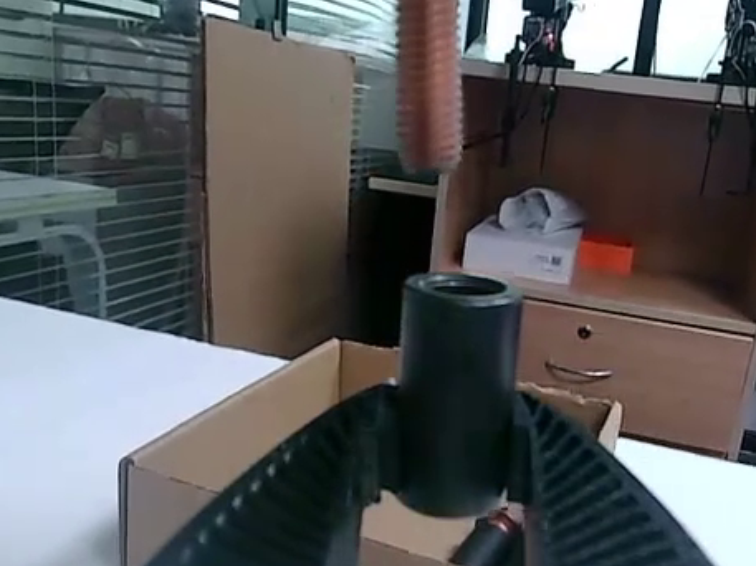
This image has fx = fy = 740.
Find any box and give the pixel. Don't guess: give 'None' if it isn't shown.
(205, 452)
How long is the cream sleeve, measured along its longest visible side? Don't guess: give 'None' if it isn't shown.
None
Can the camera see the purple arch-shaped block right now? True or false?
false
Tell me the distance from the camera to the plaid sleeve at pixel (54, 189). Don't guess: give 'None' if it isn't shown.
None
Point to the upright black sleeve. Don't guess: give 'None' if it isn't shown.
(460, 391)
